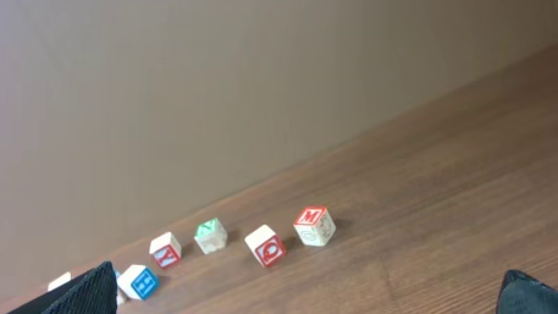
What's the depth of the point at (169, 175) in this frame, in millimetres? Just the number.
630
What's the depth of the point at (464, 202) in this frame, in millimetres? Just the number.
381
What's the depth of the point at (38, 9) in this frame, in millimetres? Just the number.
526
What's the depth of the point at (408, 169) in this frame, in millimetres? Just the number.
476
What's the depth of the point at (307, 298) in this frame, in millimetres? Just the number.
370
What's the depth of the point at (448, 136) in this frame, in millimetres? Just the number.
498
